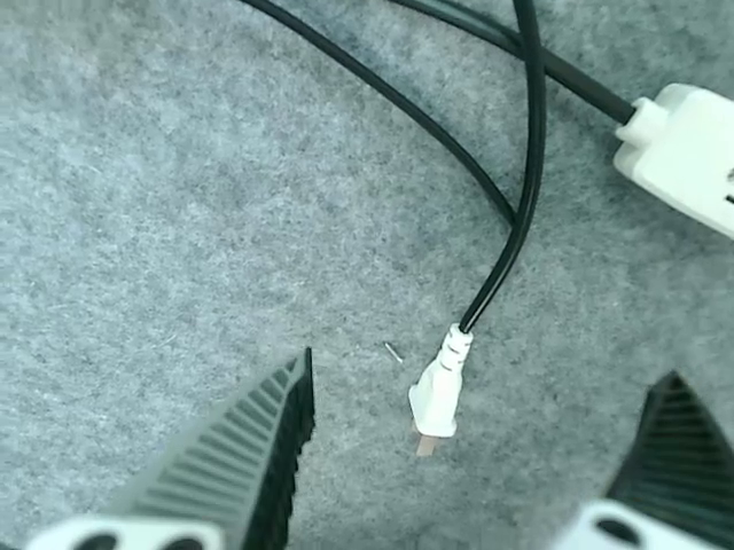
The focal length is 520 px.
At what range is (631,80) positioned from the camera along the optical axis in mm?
149

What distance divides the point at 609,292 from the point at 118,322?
0.173 m

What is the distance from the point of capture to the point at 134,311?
7.14 inches

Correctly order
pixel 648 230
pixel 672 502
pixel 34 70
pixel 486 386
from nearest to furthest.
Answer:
pixel 672 502
pixel 34 70
pixel 648 230
pixel 486 386

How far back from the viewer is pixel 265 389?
4.17 inches

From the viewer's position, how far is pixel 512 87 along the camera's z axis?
0.489 ft

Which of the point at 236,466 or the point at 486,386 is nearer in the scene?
the point at 236,466

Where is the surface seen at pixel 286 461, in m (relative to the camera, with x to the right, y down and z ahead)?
(-0.015, 0.034, 0.097)

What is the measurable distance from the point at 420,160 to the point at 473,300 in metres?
0.052

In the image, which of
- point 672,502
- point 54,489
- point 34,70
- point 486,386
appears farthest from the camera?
point 54,489

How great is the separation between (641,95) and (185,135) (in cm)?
13.4

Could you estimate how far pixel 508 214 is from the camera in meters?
0.165

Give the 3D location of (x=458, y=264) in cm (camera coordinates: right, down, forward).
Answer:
(3.2, -0.4, 17.5)

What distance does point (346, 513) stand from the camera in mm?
234

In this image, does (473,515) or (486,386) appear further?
(473,515)

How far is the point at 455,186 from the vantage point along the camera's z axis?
162 millimetres

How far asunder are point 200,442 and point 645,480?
7.3 centimetres

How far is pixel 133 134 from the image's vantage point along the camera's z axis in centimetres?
15.3

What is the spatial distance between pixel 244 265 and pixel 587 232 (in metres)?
0.114

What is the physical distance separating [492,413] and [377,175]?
4.27 inches

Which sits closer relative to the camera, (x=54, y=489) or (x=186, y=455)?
(x=186, y=455)

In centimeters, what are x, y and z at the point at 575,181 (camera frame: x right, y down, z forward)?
(6.6, -3.0, 16.3)

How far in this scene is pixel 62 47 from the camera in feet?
0.464
